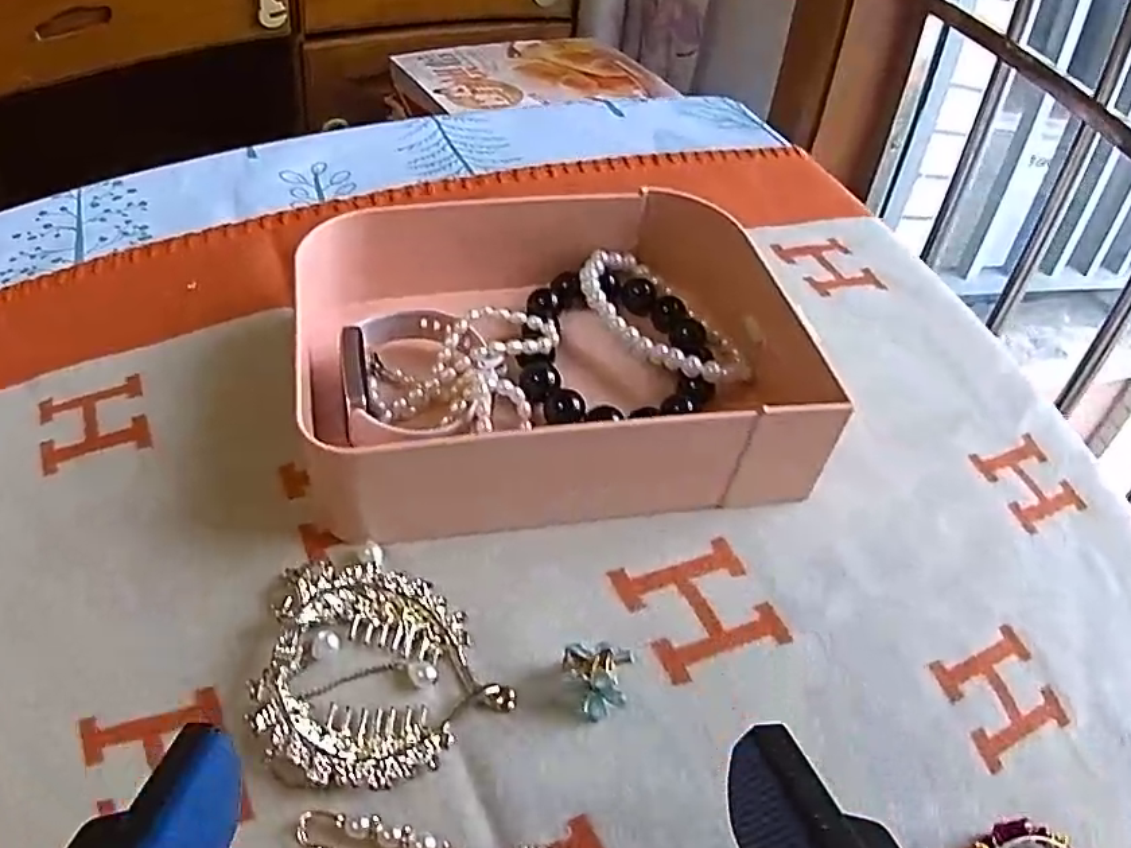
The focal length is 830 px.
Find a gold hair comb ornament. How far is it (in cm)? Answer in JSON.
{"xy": [356, 601], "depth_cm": 25.2}
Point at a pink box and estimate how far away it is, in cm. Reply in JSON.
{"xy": [385, 485], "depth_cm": 24.5}
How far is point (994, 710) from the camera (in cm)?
23.5
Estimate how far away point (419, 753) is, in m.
0.224
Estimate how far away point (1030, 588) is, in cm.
26.4
